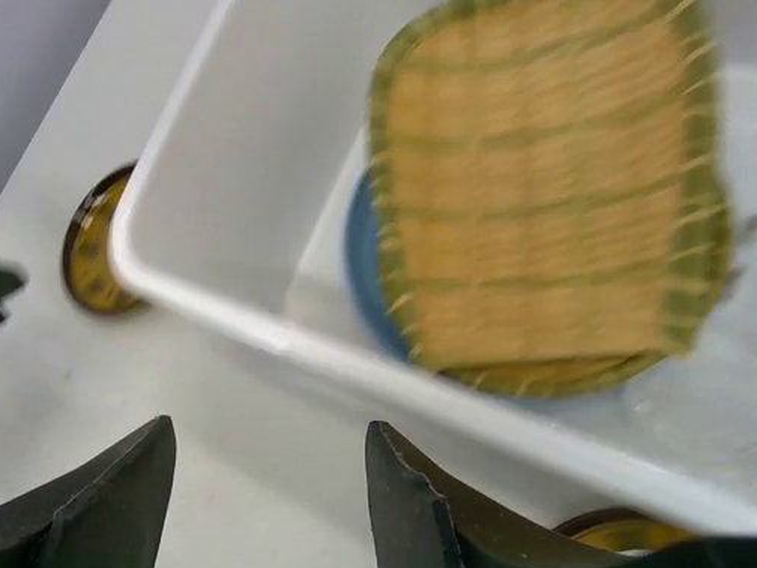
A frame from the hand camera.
Q1. Lateral offset direction of the woven plate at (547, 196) relative to the TCP: left or right?
A1. right

Q2. if the hand moves 8 cm straight ahead, does it still fall short of the woven plate
Reply YES or NO.
A2. YES

